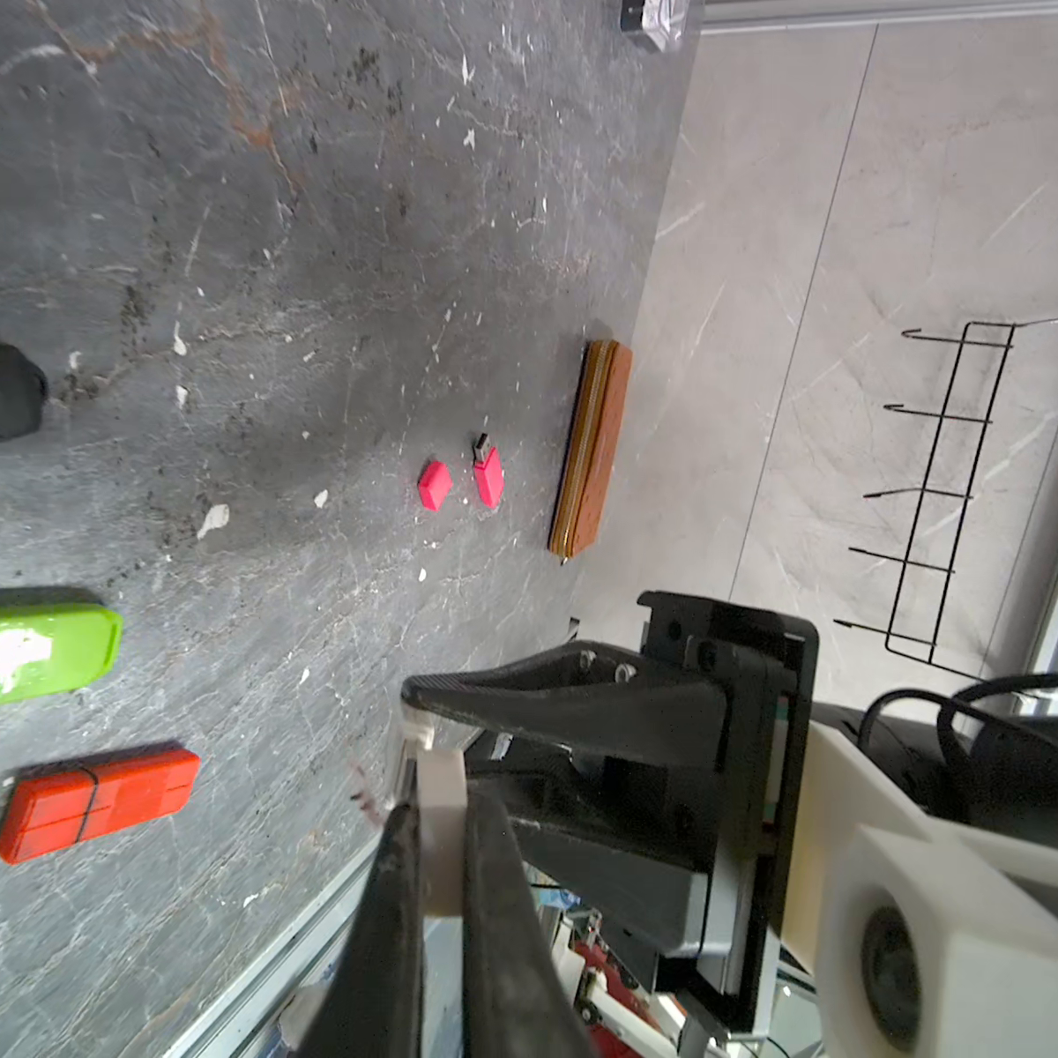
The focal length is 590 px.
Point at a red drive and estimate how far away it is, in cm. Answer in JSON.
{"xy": [75, 806], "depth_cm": 15.1}
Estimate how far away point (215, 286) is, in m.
0.163
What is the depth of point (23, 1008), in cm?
16.1
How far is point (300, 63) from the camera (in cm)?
17.2
